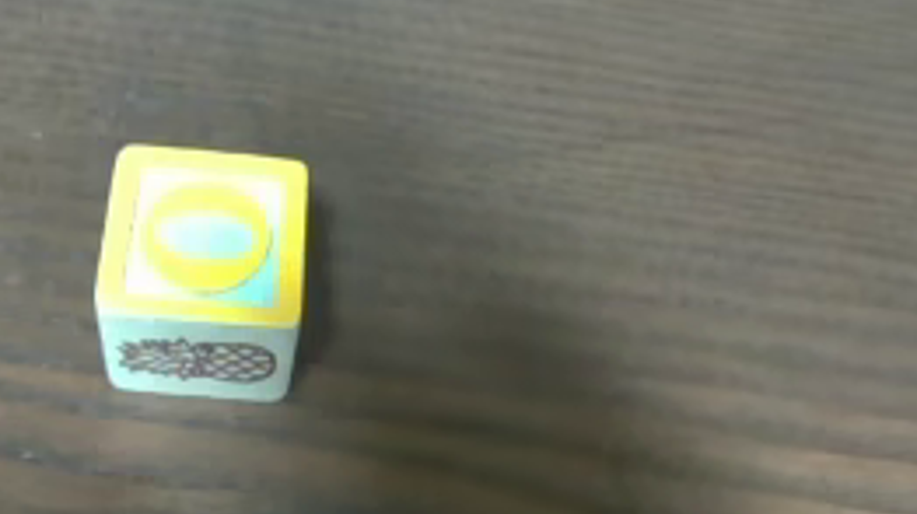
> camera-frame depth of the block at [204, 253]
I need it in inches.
7 inches.
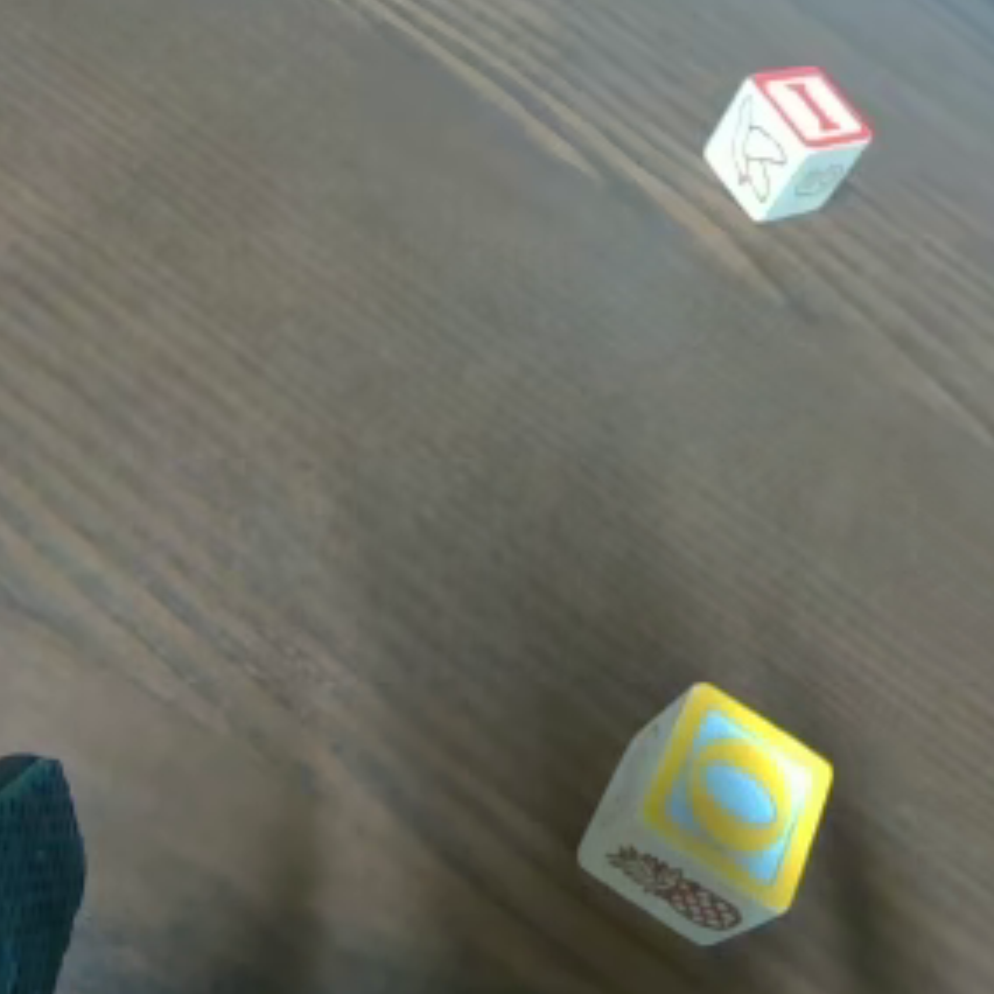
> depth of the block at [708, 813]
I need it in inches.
7 inches.
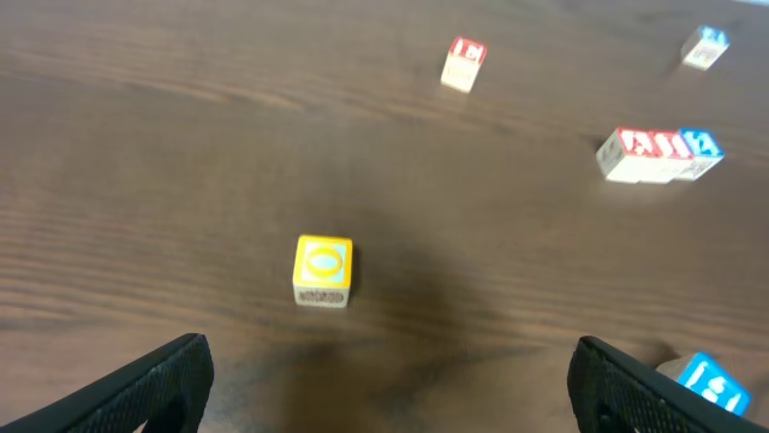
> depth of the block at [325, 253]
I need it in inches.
8 inches.
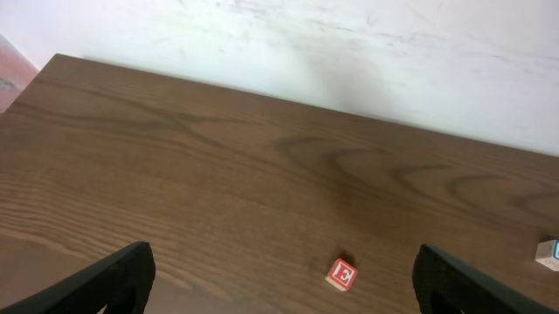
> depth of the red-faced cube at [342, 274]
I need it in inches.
15 inches.
